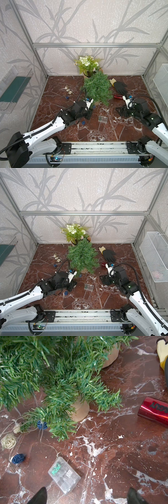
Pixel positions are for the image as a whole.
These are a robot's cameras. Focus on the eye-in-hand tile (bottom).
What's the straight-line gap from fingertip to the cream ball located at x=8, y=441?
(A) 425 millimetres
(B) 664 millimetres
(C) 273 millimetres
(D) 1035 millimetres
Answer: (A)
